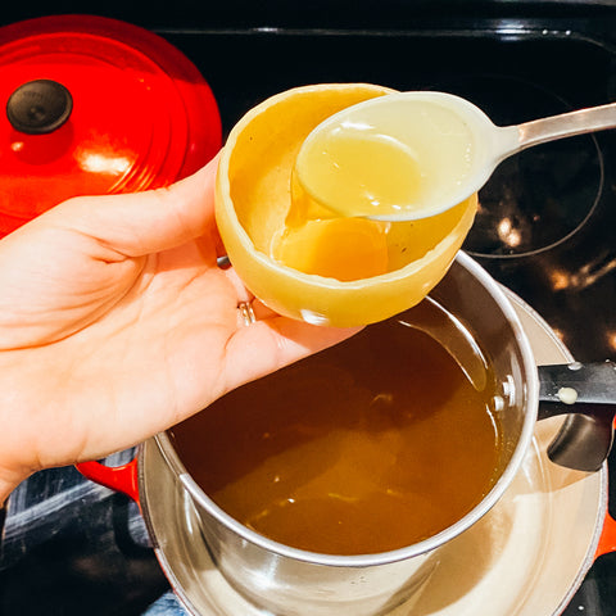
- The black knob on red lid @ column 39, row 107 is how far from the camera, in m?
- 0.729 meters.
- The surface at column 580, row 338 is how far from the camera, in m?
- 0.772 meters.
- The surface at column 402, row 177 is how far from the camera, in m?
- 0.595 meters.
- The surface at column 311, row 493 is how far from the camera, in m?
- 0.654 meters.
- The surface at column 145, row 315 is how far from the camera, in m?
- 0.683 meters.
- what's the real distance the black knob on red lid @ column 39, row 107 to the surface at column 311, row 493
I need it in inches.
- 12.5 inches.
